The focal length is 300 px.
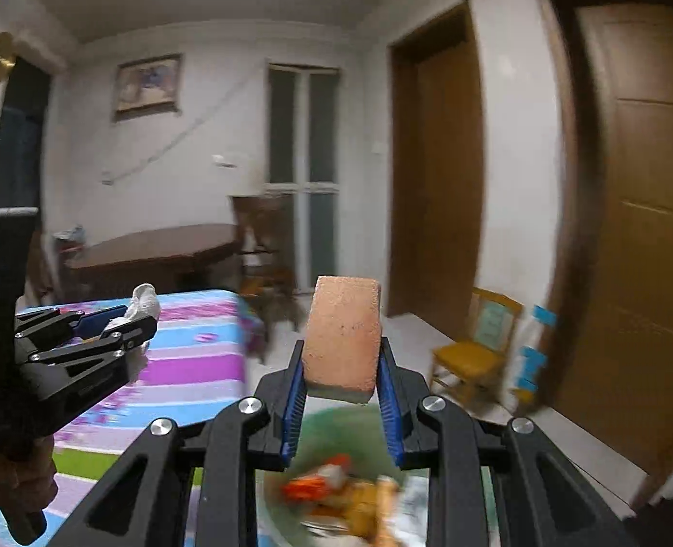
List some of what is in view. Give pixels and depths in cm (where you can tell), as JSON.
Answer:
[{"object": "green bag", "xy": [342, 423], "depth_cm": 33.3}, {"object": "dark wooden table", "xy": [157, 249]}, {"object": "orange sponge", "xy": [343, 335], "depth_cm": 11.7}]

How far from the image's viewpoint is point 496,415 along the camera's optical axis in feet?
3.492

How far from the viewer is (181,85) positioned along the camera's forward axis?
1710 mm

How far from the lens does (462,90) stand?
4.427ft

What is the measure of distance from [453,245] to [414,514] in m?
1.610

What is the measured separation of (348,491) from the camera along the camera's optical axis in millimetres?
291

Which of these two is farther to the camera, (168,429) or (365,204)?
(365,204)

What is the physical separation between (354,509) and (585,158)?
1.238 meters

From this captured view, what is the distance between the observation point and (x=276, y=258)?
2.198m

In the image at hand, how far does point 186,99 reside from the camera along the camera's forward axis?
5.793 feet

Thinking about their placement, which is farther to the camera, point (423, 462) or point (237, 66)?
point (237, 66)

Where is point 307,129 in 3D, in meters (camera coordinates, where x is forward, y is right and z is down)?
(2.216, -0.239, -1.172)

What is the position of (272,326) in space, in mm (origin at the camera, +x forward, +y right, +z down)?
(1980, -443, 364)

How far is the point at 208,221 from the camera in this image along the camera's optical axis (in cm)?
209.7

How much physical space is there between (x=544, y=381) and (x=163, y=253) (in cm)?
173.0

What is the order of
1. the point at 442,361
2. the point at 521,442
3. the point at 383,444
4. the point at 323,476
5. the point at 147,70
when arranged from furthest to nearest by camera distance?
the point at 147,70 > the point at 442,361 > the point at 383,444 > the point at 323,476 > the point at 521,442

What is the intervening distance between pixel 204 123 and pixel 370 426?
2298 millimetres

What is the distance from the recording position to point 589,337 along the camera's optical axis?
0.860m
